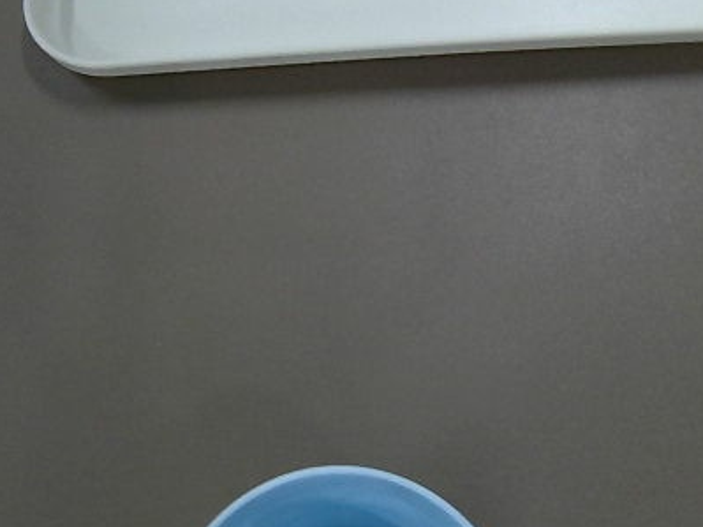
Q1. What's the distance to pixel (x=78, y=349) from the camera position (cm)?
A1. 27.6 cm

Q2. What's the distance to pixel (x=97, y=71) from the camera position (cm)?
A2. 30.8 cm

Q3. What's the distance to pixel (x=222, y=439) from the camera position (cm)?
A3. 26.4 cm

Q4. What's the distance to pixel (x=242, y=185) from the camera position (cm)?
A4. 29.7 cm

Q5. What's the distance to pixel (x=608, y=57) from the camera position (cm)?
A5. 31.1 cm

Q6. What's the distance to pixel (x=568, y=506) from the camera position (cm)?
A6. 25.4 cm

